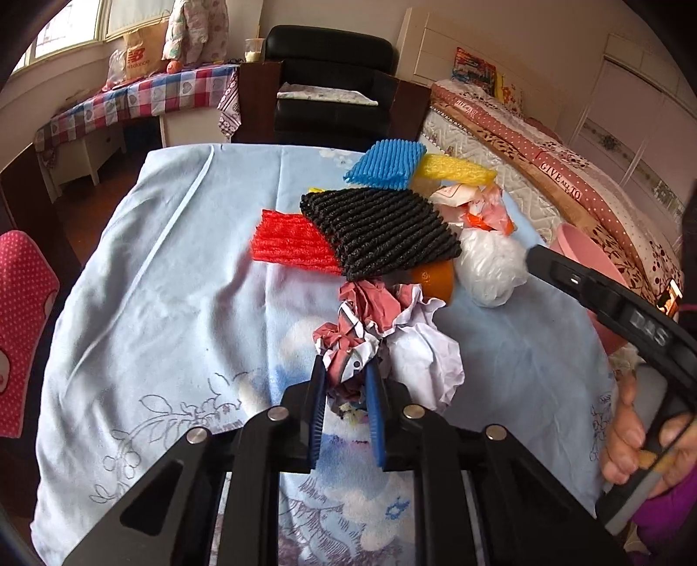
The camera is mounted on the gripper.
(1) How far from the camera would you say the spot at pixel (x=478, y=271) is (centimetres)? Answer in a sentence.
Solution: Along the camera's viewing axis, the spot at pixel (x=478, y=271) is 18.3 cm out.
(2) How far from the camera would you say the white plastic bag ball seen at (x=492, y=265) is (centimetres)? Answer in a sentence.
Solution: Along the camera's viewing axis, the white plastic bag ball seen at (x=492, y=265) is 18.0 cm out.
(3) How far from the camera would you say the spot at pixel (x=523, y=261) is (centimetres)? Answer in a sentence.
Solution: Along the camera's viewing axis, the spot at pixel (x=523, y=261) is 17.7 cm out.
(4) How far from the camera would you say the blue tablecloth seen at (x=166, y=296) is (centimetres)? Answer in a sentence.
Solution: Along the camera's viewing axis, the blue tablecloth seen at (x=166, y=296) is 15.6 cm out.
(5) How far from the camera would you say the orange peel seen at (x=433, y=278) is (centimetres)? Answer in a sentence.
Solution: Along the camera's viewing axis, the orange peel seen at (x=433, y=278) is 19.1 cm out.
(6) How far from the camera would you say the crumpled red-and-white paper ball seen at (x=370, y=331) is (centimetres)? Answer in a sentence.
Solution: Along the camera's viewing axis, the crumpled red-and-white paper ball seen at (x=370, y=331) is 13.1 cm out.
